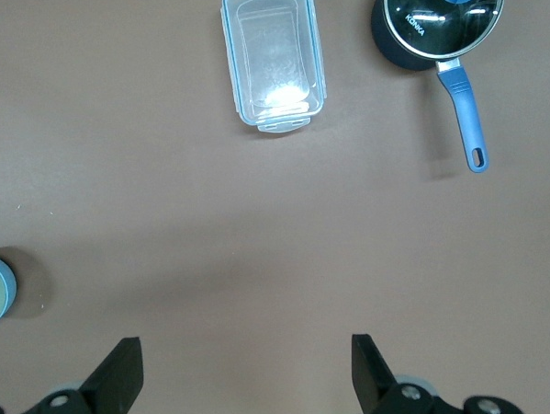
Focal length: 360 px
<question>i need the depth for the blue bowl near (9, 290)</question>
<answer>Its depth is about 61.6 cm.</answer>
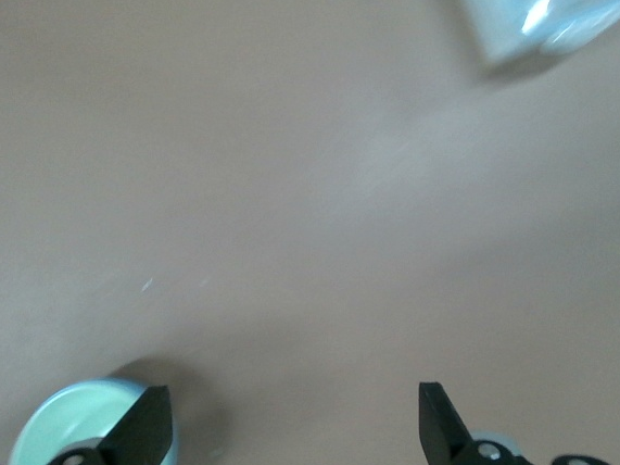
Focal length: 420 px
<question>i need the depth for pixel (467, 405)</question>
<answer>Its depth is about 42.2 cm.</answer>
